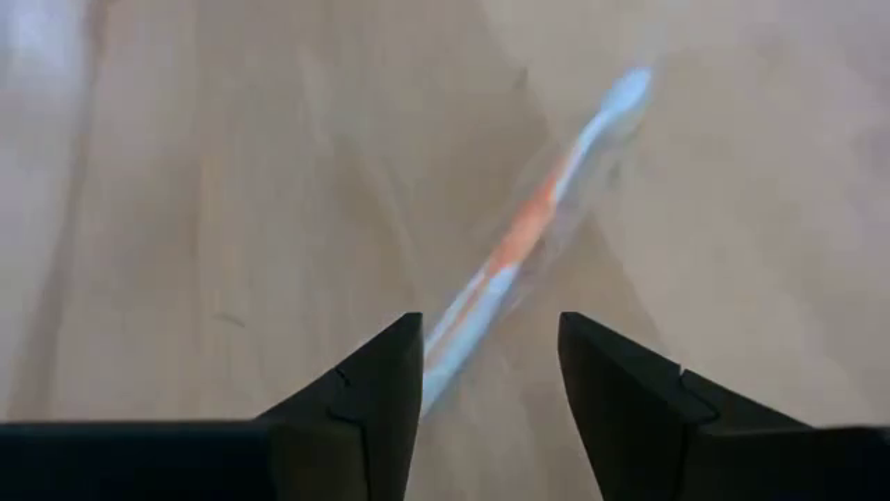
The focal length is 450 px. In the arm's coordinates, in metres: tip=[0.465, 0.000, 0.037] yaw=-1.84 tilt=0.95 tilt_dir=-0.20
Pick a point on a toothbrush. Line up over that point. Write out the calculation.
Toothbrush: pixel (455, 336)
Where the gripper would land: (492, 375)
Gap right in the image ≈ -0.011 m
Gap up in the image ≈ 0.013 m
Image right, in the arm's axes = (cos(yaw), sin(yaw)) = (cos(-1.84), sin(-1.84)) = (-0.266, -0.964)
Image up, in the arm's axes = (-sin(yaw), cos(yaw)) = (0.964, -0.266)
Move = gap right × image right + gap up × image up = -0.011 × (-0.266, -0.964) + 0.013 × (0.964, -0.266) = (0.015, 0.007) m
Goal = tip + move = (0.465, 0.000) + (0.015, 0.007) = (0.480, 0.007) m
Distance to move = √(0.015² + 0.007²) = 0.017 m
Lined up to begin with (within 0.02 m)? 0.017 < 0.02, so yes
